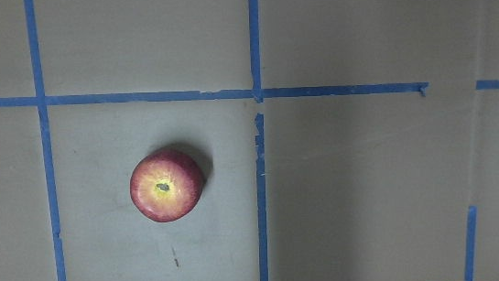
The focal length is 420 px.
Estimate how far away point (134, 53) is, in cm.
45.8
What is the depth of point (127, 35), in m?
0.455
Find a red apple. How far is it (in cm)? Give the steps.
Position in the image: (167, 179)
Endpoints: (140, 210), (191, 159)
Size in the image = √((191 - 140)² + (210 - 159)²) = 72 px
Physical size ≈ 7.4 cm
Depth = focal length · physical size / size in the image = 420 · 7.4 / 72 = 43.2 cm
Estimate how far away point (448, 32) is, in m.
0.449
